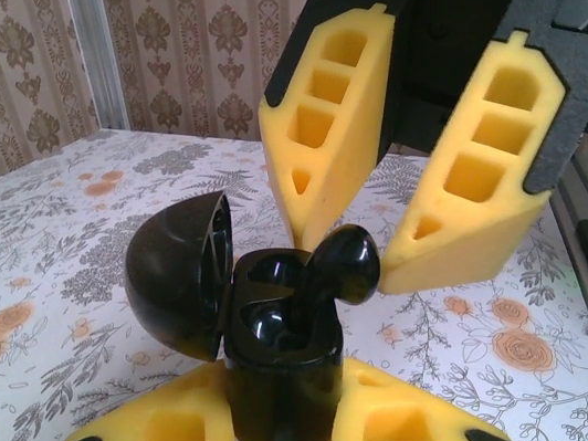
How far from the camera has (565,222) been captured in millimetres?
453

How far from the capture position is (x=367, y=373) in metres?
0.080

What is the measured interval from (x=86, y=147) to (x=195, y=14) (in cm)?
27.7

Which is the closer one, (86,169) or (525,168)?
(525,168)

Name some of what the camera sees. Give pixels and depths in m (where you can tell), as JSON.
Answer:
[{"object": "black charging case", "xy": [282, 348]}, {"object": "black earbud", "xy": [347, 265], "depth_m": 0.077}]

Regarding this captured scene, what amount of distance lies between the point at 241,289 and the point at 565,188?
0.549 meters

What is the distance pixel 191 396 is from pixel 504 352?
0.292m

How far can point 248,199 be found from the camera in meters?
0.515

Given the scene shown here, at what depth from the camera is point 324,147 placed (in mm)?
107

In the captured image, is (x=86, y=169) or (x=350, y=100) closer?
(x=350, y=100)

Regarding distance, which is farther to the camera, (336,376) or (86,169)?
(86,169)

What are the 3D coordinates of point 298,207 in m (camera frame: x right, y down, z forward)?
(0.001, -0.003, 0.104)

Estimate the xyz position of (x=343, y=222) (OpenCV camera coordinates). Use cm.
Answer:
(5.2, 0.2, 46.2)

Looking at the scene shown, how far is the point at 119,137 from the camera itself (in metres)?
0.722

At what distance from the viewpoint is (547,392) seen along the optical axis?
10.86 inches

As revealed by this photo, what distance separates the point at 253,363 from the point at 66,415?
10.34 inches

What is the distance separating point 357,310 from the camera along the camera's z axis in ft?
1.129

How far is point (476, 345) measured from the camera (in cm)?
31.0
